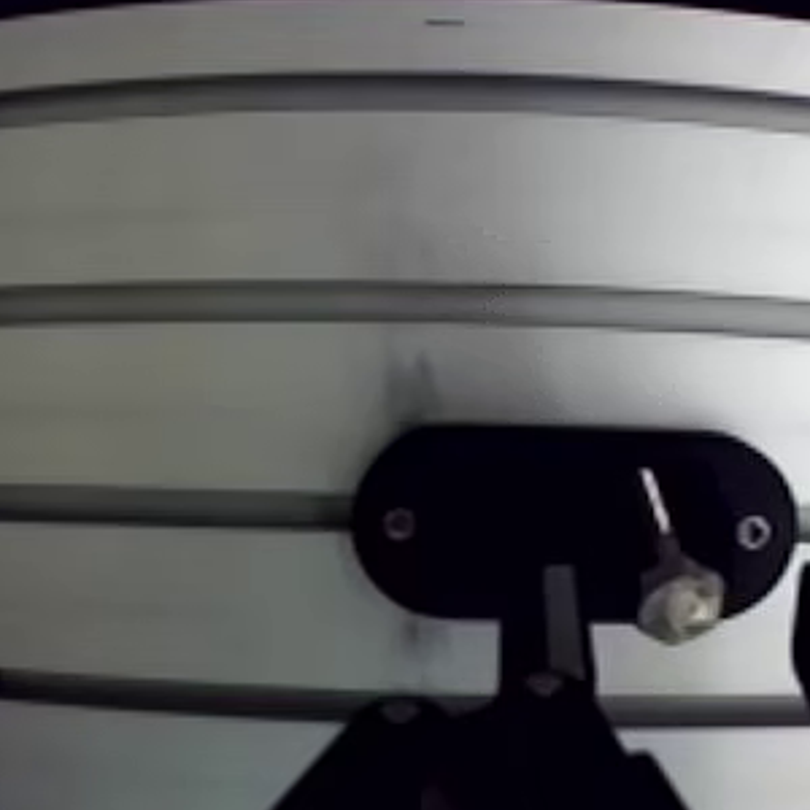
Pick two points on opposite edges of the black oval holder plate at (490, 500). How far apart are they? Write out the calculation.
Real span ≈ 10.2 cm
Opposite edges: (352, 523), (795, 523)
Span in the image = 795 - 352 = 443 px
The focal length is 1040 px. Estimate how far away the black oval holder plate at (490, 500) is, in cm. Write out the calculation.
Depth = focal length * real span / span in the image = 1040 * 10.2 / 443 = 23.9 cm
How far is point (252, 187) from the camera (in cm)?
22.8
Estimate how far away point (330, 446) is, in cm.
24.1
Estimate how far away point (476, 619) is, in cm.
23.9
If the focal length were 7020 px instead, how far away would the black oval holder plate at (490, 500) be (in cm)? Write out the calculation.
Depth = focal length * real span / span in the image = 7020 * 10.2 / 443 = 161.6 cm
